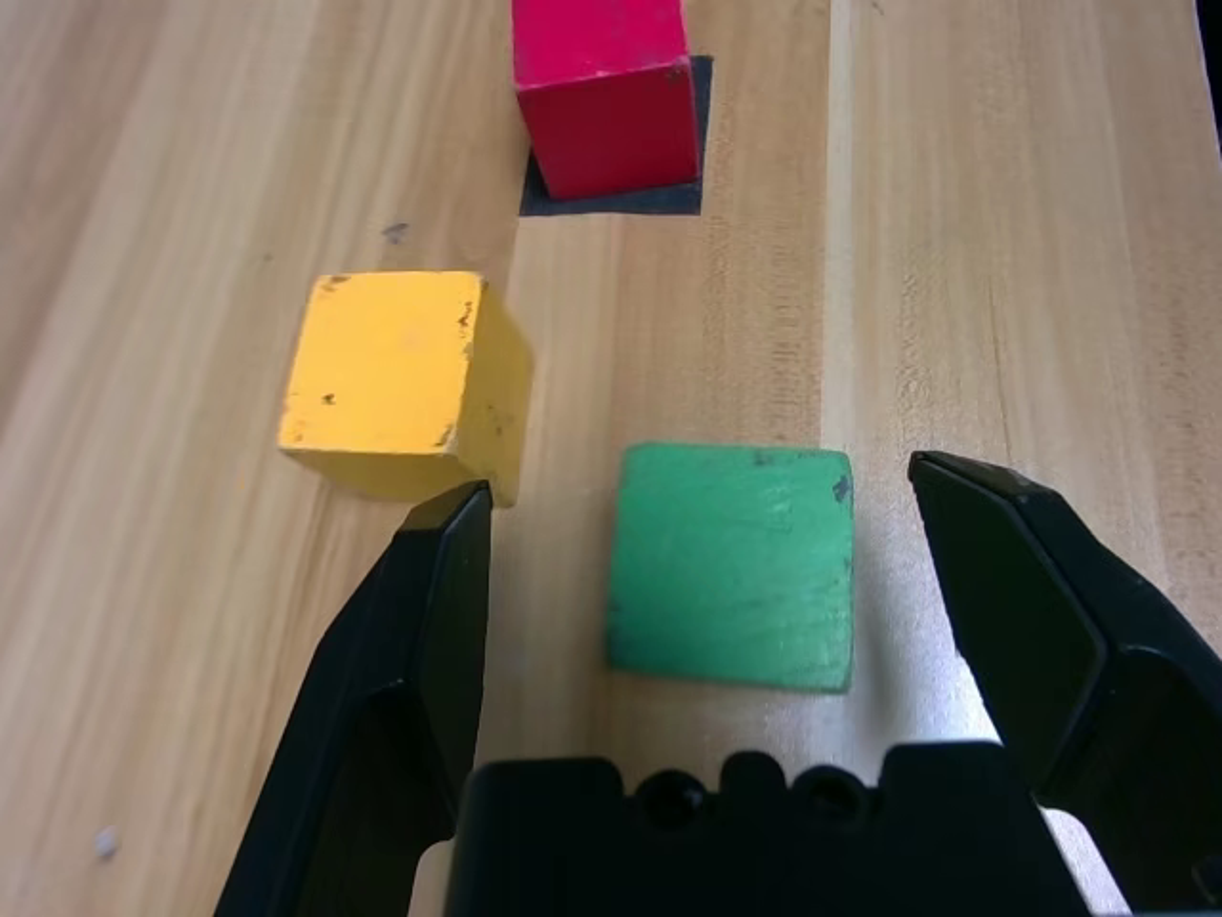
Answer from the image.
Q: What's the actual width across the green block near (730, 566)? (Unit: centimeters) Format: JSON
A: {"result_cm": 4.2}
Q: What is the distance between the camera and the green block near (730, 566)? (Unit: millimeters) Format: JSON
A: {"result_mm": 131}
